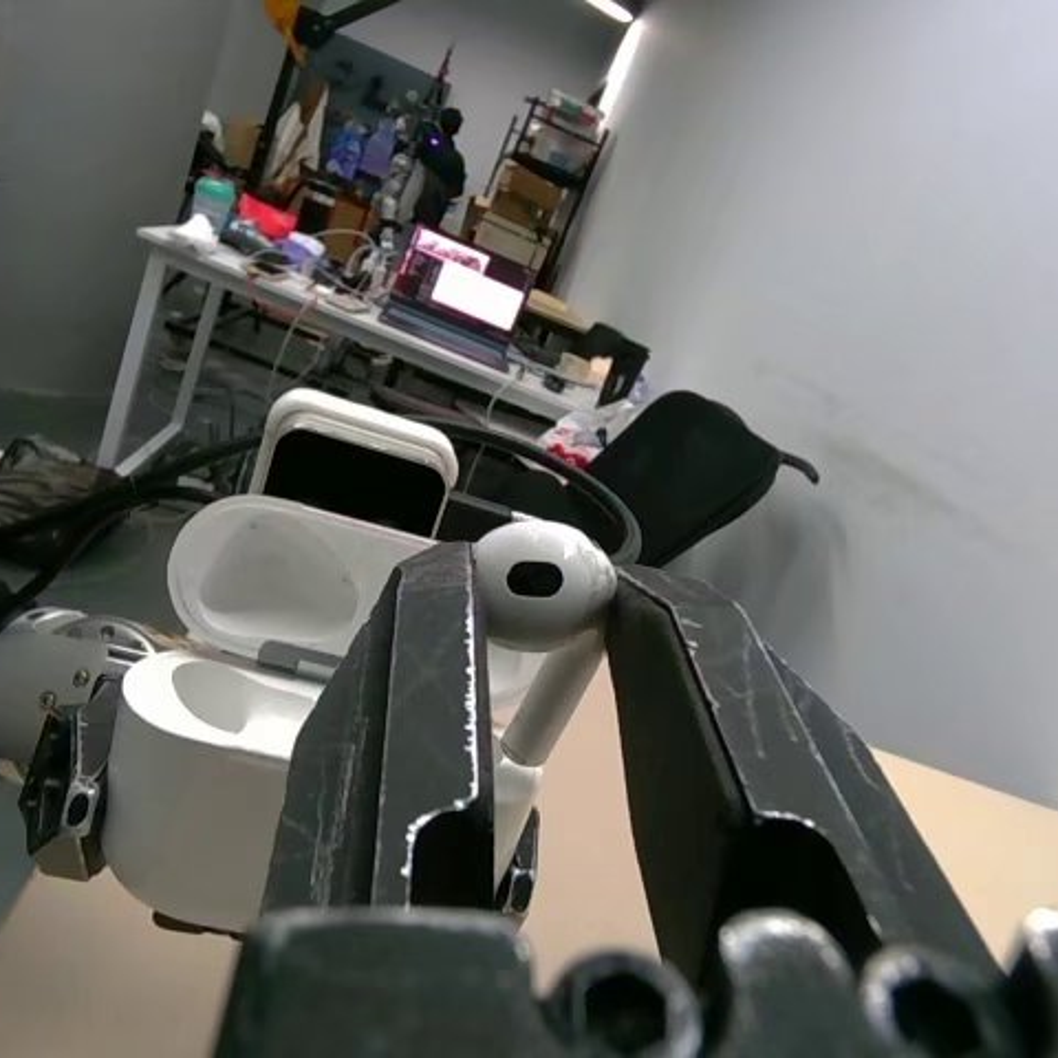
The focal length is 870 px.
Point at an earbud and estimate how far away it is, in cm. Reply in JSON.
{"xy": [545, 583], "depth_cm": 9.8}
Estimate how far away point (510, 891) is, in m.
0.18
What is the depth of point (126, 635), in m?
0.28
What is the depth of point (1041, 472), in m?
1.01
